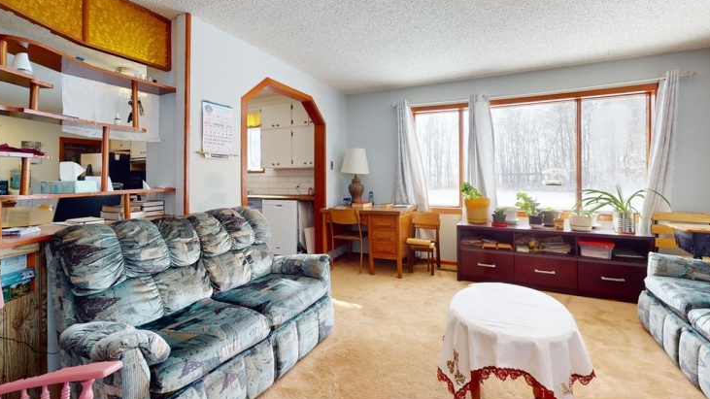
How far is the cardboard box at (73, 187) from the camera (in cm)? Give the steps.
Edge pixels: (40, 187), (99, 186)
Physical size ≈ 35.5 cm
Apparent size = √((99 − 40)² + (187 − 186)²) = 59 px
Focal length ≈ 320 px
Distance = focal length × physical size ÷ apparent size = 320 × 35.5 ÷ 59 = 192.5 cm
